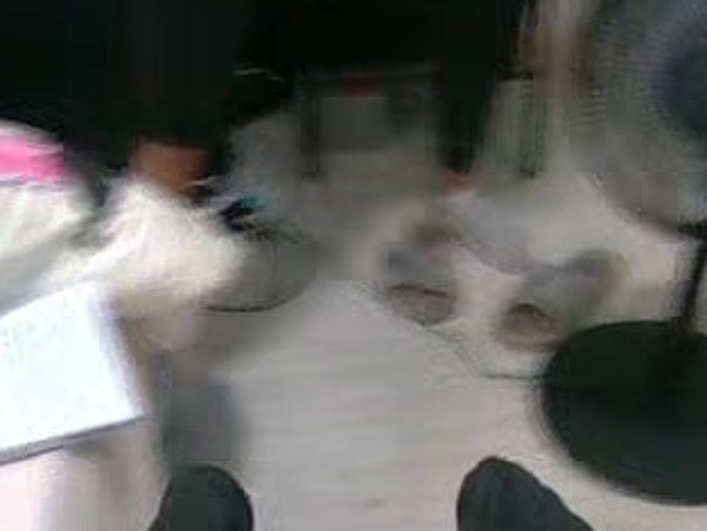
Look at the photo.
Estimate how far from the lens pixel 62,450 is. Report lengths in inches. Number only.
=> 25
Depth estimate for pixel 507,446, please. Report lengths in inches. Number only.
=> 47
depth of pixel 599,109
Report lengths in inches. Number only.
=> 38
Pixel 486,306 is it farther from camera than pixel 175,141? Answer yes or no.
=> Yes
